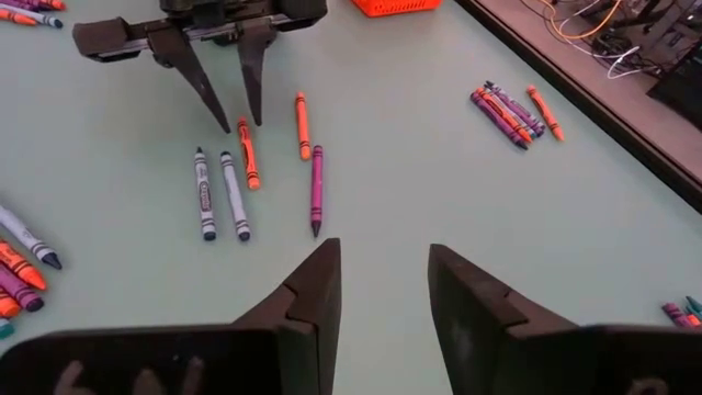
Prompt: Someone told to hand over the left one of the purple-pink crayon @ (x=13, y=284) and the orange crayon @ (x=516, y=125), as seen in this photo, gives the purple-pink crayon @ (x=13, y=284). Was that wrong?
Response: No.

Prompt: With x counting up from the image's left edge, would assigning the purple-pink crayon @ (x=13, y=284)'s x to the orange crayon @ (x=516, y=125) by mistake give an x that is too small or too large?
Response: Too small.

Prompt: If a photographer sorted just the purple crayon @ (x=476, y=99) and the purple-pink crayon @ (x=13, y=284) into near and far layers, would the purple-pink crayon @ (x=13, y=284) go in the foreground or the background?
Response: The foreground.

